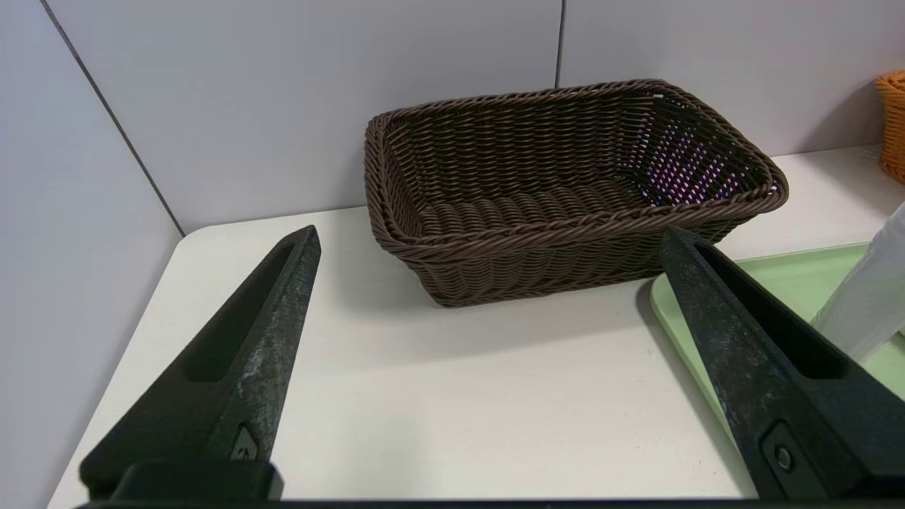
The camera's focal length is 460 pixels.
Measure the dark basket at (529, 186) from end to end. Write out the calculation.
Actual size ~ 29.3 cm
Edge pixels: (370, 214), (771, 161)
Apparent size = sqrt((771 - 370)**2 + (214 - 161)**2) = 404 px
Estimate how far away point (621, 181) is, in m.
0.477
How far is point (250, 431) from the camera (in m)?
0.076
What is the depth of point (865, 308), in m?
0.273
